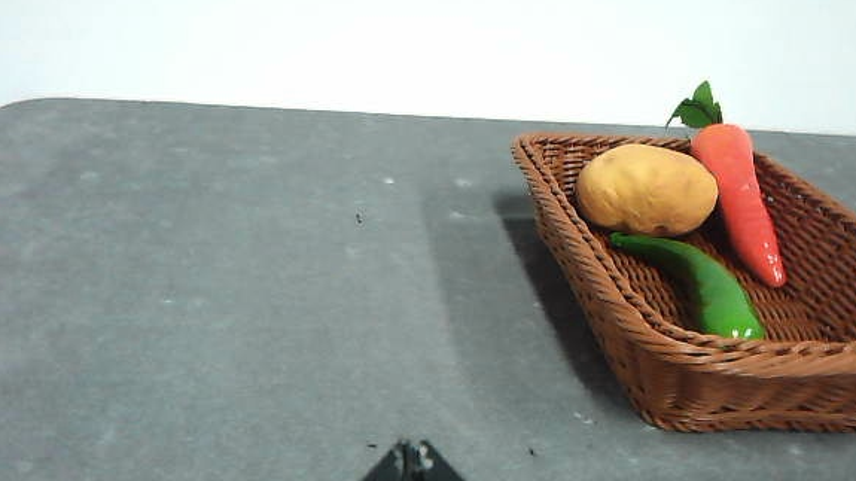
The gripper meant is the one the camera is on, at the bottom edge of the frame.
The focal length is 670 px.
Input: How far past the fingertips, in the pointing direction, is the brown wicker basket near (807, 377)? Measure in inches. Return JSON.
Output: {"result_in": 5.3}
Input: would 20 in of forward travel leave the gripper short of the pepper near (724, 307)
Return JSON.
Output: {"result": false}
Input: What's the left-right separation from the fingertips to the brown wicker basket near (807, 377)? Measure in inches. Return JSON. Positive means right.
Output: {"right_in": 6.2}
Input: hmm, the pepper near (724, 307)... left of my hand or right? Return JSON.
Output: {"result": "right"}
